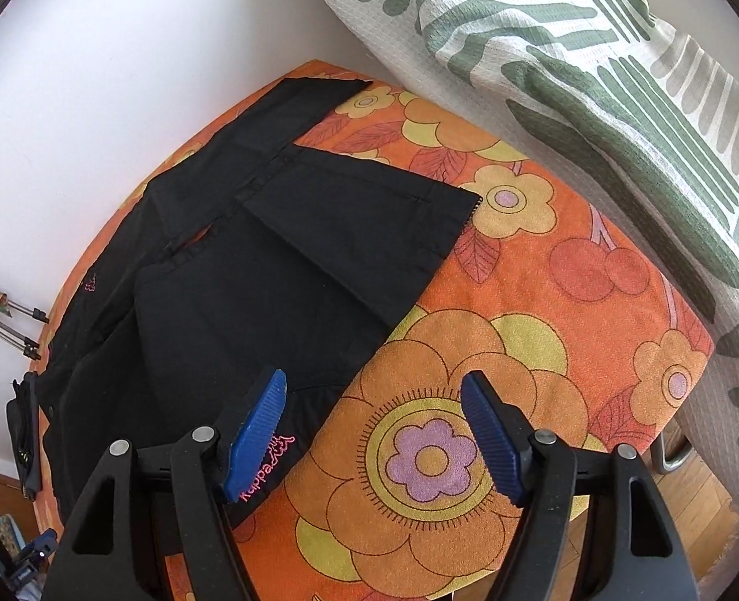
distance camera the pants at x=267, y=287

It's roughly 0.192 m from the lens.

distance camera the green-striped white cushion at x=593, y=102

It's roughly 0.141 m from the lens.

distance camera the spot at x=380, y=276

It's roughly 0.173 m from the lens.

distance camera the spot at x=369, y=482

It's roughly 0.130 m from the lens.

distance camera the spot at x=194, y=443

It's roughly 0.066 m from the lens.

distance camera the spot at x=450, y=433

It's roughly 0.130 m from the lens.

